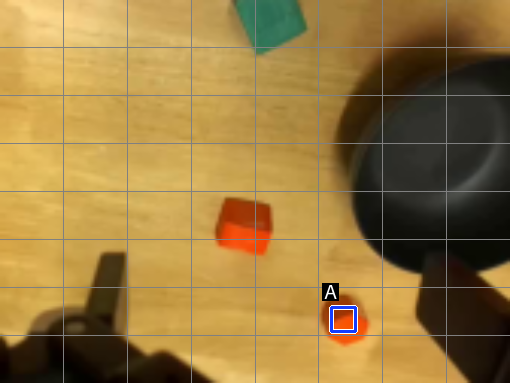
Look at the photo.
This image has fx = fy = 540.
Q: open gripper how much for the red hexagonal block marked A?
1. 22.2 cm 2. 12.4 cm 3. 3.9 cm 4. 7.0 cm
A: 3. 3.9 cm
